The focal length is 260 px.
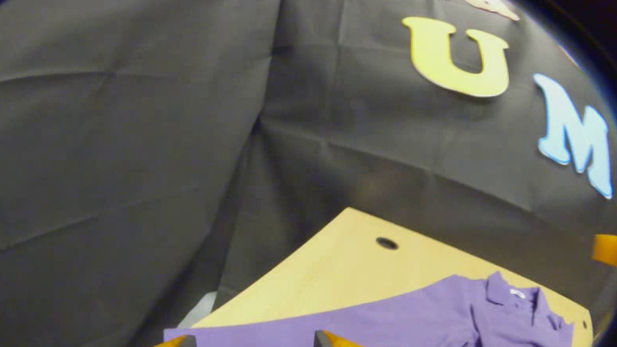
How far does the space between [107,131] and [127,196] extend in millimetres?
210

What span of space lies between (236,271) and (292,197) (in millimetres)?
529

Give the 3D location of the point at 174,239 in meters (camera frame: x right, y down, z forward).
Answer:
(-0.439, 0.237, 0.719)

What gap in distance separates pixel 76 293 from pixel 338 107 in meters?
1.046

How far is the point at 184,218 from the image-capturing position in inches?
29.50

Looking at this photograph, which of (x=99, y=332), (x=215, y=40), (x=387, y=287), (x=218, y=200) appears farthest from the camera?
(x=218, y=200)

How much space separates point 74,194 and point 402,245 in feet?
2.575

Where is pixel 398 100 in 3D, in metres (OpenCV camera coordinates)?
(0.295, -0.276, 0.756)

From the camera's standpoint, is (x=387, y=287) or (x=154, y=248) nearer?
(x=387, y=287)

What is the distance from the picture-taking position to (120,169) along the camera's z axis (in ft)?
1.674

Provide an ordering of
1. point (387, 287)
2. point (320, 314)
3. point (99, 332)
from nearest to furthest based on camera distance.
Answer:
point (320, 314) → point (387, 287) → point (99, 332)

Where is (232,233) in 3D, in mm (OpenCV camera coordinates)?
(-335, 296, 1048)

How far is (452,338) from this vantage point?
24.7 cm

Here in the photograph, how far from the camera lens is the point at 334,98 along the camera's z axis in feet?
2.846

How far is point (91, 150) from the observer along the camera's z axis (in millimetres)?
428

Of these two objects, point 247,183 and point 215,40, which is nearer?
point 215,40

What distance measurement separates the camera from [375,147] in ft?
2.643

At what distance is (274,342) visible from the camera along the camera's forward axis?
0.212 meters

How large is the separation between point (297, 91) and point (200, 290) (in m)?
1.016

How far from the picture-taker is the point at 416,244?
0.567 m

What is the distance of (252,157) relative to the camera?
3.437 ft

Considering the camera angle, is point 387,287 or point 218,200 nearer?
point 387,287

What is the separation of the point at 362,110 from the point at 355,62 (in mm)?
207
